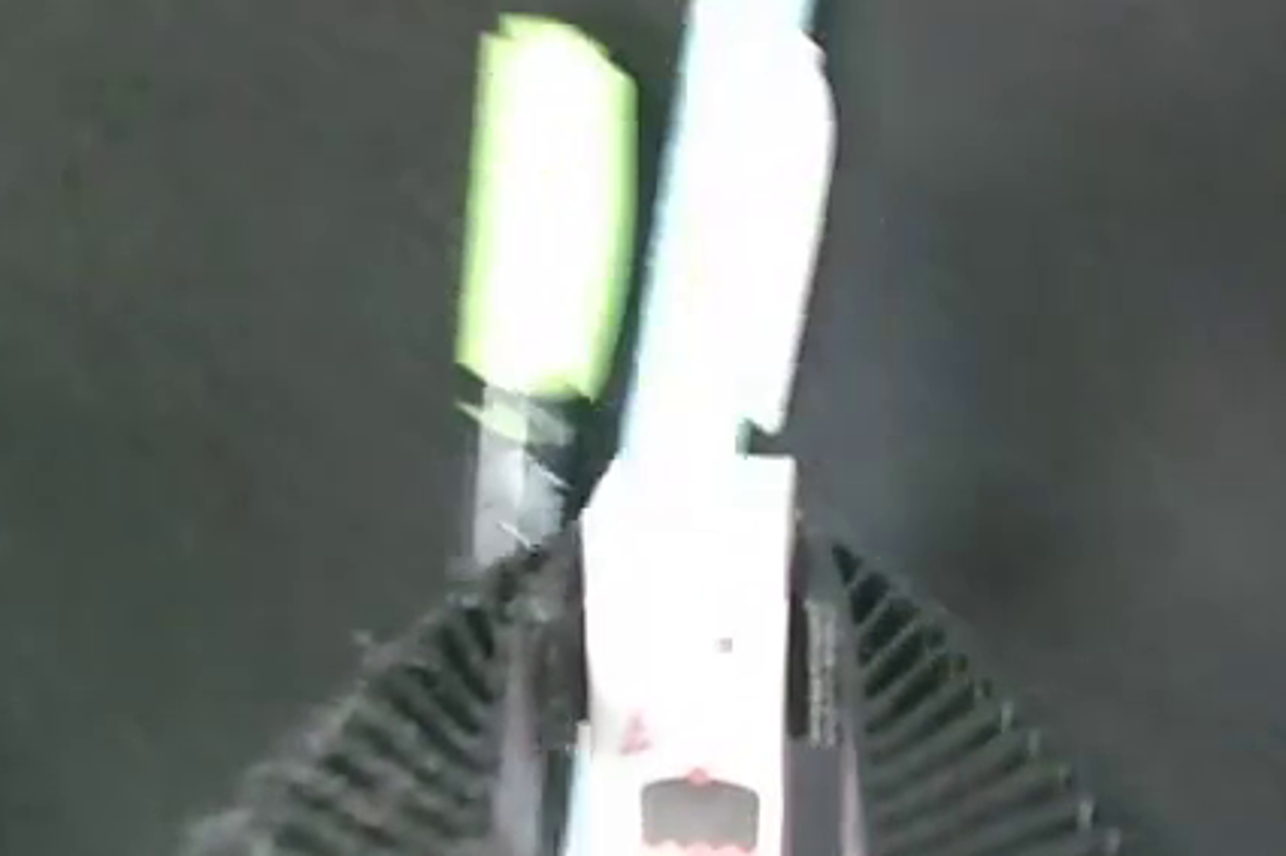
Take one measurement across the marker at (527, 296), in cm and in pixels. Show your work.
Physical size: about 2.0 cm
Endpoints: (457, 291), (620, 304)
Size in pixels = sqrt((620 - 457)^2 + (304 - 291)^2) = 164 px
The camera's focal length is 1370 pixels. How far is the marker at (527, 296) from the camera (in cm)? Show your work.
Depth = focal length * physical size / size in pixels = 1370 * 2.0 / 164 = 16.7 cm
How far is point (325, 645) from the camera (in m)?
0.184
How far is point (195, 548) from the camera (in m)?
0.180
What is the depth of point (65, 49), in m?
0.160
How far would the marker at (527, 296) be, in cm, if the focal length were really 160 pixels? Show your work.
Depth = focal length * physical size / size in pixels = 160 * 2.0 / 164 = 2.0 cm
